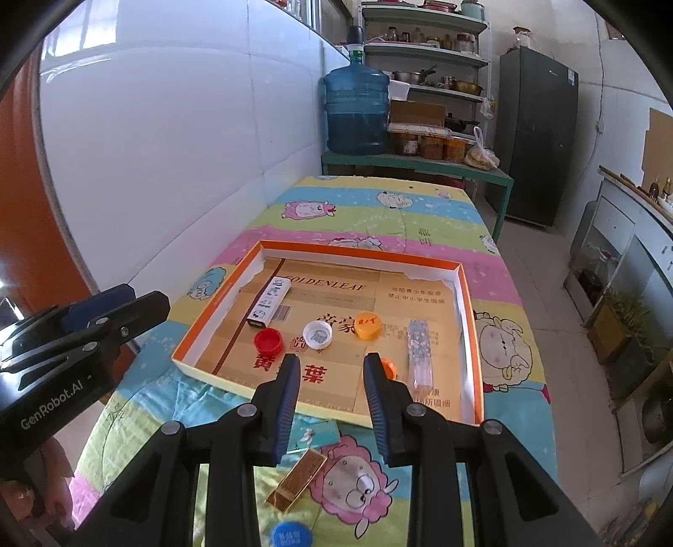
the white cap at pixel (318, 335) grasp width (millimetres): 32
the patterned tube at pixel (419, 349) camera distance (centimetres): 24.3
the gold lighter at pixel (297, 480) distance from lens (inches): 6.3
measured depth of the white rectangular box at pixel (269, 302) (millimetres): 309
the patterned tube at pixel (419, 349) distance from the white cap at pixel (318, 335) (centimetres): 10.8
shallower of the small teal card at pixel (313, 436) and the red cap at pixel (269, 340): small teal card
